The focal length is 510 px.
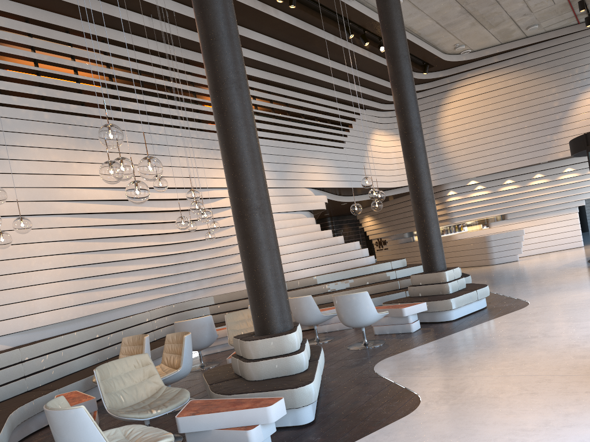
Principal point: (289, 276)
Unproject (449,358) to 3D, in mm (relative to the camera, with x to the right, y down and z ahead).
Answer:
(1702, 883, 5404)

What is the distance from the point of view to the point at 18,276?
20.8ft

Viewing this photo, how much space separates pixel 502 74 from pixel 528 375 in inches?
506

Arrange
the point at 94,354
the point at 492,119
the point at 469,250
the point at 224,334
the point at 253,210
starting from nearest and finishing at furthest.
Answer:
the point at 253,210 < the point at 94,354 < the point at 224,334 < the point at 492,119 < the point at 469,250

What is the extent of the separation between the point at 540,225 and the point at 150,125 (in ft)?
41.9

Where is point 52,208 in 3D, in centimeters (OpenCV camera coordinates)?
(-317, -91, 680)

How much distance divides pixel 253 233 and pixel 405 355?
8.20 ft

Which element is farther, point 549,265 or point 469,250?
point 469,250

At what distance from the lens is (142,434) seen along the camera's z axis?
3485 mm

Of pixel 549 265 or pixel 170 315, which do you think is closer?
pixel 170 315

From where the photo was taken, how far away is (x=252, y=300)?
186 inches

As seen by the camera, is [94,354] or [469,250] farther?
[469,250]

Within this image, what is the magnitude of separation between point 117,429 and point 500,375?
3.23 metres

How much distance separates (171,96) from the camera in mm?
8889

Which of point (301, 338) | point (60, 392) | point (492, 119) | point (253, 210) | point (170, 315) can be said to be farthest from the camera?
point (492, 119)

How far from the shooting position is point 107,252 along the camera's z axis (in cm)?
763

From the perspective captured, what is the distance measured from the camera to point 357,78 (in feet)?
43.1

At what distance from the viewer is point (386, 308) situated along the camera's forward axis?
7.56 meters

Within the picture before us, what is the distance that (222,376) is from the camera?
4948 mm

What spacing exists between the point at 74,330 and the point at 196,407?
12.9 feet

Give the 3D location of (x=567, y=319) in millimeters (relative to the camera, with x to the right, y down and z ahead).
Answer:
(3405, 536, 6205)

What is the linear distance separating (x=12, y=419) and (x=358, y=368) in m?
3.61

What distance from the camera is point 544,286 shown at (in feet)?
30.1
